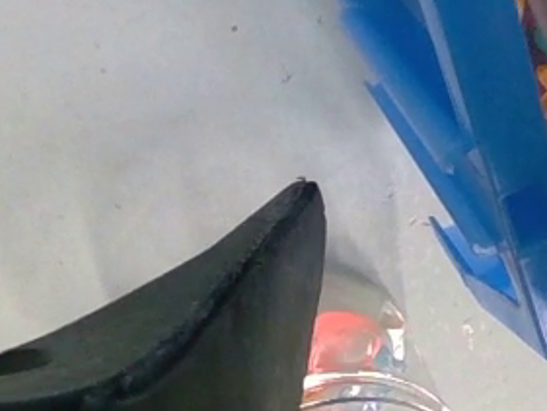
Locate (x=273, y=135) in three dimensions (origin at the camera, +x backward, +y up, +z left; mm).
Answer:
(-236, 19, -1)

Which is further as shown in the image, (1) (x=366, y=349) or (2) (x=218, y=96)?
(1) (x=366, y=349)

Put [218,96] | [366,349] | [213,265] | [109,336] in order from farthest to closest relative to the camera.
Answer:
[366,349] → [218,96] → [213,265] → [109,336]

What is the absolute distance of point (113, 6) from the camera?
0.211 metres

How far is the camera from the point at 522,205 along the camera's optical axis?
4.87 inches

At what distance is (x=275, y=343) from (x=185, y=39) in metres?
0.119

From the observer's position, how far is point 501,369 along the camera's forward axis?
30.0 cm

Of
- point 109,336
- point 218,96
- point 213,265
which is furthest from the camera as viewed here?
point 218,96

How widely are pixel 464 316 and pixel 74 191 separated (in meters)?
0.131

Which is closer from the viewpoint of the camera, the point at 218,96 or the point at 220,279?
the point at 220,279

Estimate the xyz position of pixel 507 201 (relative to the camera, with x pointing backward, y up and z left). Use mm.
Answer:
(-123, 0, -35)

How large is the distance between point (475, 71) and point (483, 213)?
27 millimetres

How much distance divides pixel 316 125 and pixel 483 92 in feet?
0.410

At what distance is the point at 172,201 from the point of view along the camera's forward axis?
242mm

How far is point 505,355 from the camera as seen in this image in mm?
297

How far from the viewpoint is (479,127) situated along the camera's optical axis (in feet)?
0.380

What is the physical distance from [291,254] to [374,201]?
0.131 m

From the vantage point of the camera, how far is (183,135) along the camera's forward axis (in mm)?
232

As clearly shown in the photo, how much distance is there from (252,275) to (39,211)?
14.2 centimetres

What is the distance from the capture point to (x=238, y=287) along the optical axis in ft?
0.336

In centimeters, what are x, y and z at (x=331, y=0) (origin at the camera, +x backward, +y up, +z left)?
(-21.9, 5.4, -1.5)

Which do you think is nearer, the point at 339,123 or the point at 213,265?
the point at 213,265

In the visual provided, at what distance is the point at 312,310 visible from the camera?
0.143m
